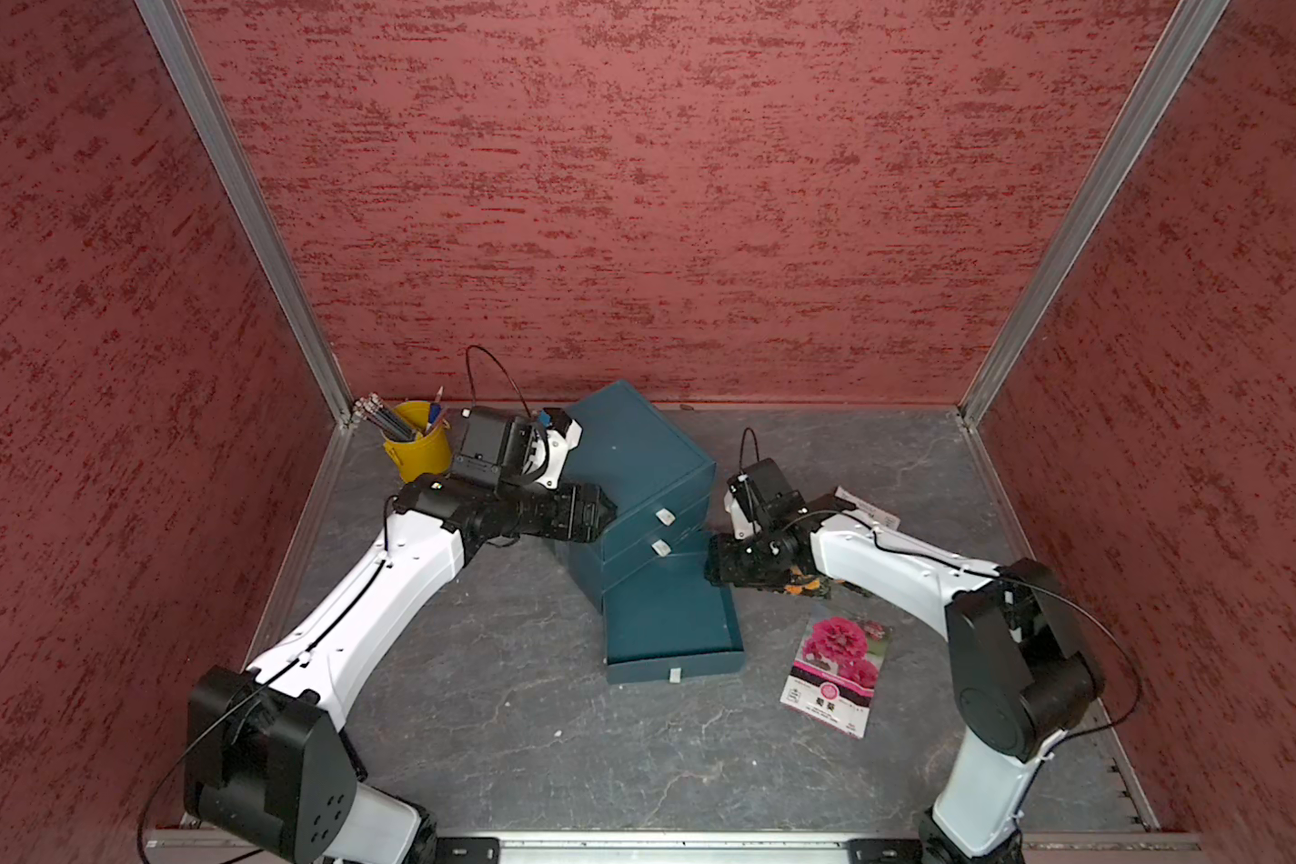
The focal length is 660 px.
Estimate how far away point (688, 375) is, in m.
1.221
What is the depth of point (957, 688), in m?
0.526
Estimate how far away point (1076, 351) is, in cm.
99.7
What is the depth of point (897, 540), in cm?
60.8
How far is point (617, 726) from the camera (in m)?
0.868
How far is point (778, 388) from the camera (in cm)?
125.1
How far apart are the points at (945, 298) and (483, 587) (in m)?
0.881
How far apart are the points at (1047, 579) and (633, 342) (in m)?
0.786
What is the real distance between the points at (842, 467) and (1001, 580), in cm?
63.8
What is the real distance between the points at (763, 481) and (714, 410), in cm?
49.3
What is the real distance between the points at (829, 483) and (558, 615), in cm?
51.5
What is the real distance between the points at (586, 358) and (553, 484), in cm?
50.5
